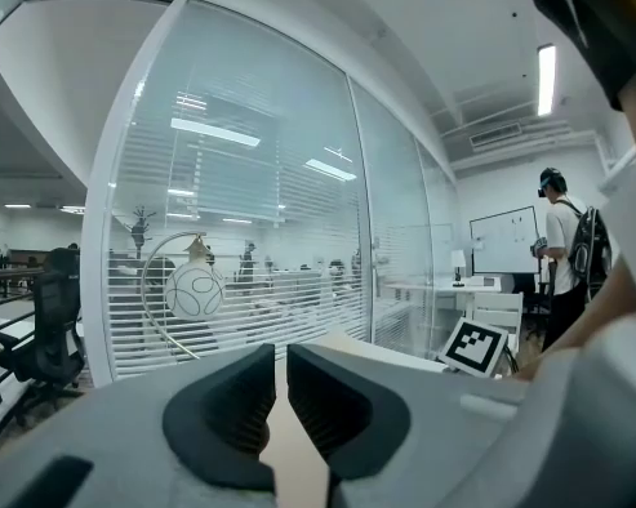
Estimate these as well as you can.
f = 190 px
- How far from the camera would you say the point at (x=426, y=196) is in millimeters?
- Approximately 1756 mm.
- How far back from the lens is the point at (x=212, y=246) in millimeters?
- Approximately 526 mm.
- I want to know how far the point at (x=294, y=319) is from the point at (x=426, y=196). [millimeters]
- Approximately 1723 mm.
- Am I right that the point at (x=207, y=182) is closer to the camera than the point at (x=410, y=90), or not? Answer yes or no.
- Yes.
